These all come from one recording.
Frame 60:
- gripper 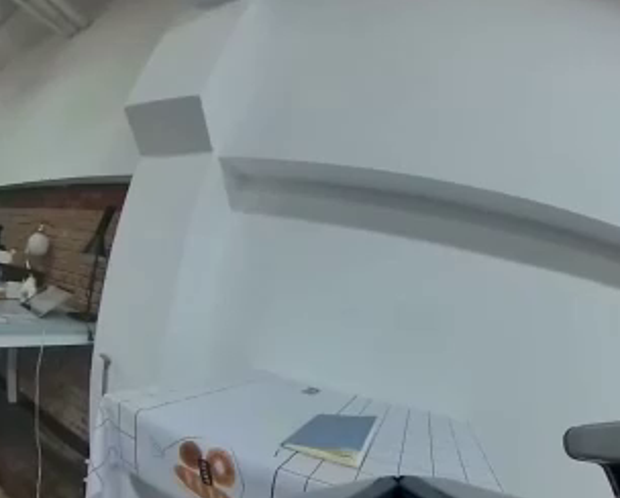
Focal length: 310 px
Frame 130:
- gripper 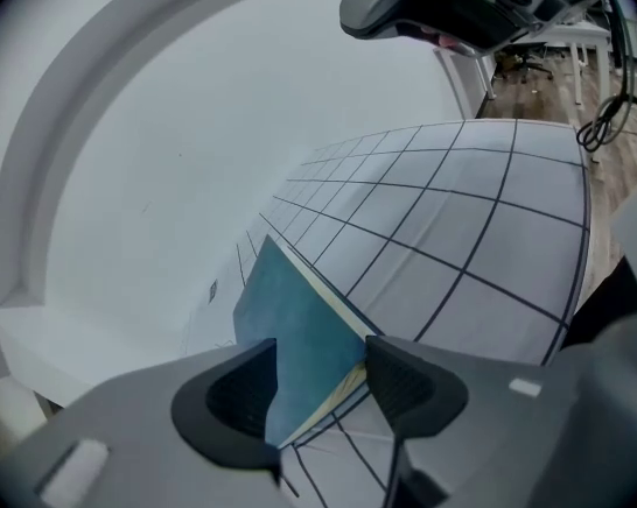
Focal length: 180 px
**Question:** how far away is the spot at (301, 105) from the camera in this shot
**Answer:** 46.0 centimetres

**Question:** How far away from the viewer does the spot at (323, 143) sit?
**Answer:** 53.7 centimetres

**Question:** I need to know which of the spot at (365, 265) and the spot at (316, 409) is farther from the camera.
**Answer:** the spot at (365, 265)

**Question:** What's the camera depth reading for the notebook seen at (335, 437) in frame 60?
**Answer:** 55.1 centimetres

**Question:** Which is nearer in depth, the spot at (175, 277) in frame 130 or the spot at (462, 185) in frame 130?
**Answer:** the spot at (462, 185) in frame 130

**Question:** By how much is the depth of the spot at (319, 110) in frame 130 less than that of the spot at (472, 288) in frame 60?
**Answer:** 41.8 centimetres

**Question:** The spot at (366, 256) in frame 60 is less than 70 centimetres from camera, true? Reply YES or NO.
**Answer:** NO

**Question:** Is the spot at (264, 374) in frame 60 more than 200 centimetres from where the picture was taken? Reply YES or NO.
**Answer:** NO

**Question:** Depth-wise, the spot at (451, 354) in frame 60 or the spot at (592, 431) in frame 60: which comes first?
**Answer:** the spot at (592, 431) in frame 60

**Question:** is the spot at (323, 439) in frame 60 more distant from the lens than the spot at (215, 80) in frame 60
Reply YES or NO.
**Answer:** NO

